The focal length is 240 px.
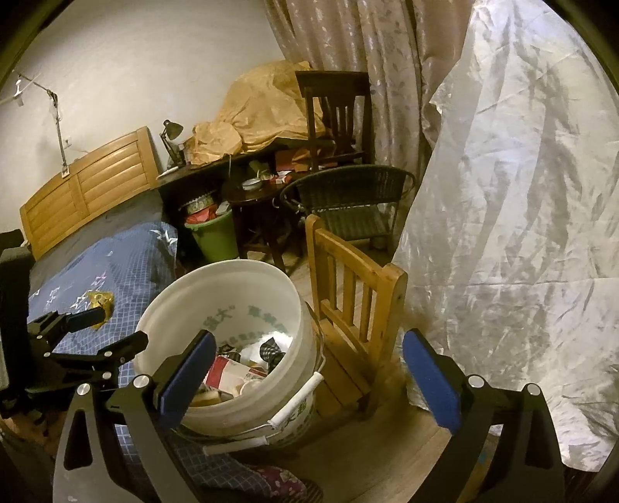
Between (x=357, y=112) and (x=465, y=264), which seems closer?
(x=465, y=264)

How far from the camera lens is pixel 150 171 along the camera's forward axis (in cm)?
149.3

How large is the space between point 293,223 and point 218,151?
0.667 meters

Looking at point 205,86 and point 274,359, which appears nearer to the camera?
point 274,359

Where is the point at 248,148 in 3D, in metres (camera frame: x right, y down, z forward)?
(-0.365, -0.690, 1.265)

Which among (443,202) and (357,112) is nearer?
(443,202)

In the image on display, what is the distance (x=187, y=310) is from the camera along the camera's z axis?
0.369m

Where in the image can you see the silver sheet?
(522, 232)

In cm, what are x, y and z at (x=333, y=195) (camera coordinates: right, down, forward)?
(7.8, -21.9, 73.9)

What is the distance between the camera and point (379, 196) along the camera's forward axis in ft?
2.441

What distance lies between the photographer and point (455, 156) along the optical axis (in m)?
0.238

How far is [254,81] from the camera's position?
48.25 inches

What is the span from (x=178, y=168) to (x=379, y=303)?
173.9 centimetres

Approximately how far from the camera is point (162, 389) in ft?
0.211

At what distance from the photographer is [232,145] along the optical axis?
1247mm

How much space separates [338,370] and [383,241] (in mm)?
948

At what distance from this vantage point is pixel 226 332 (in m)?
0.440

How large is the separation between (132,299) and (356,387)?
483mm
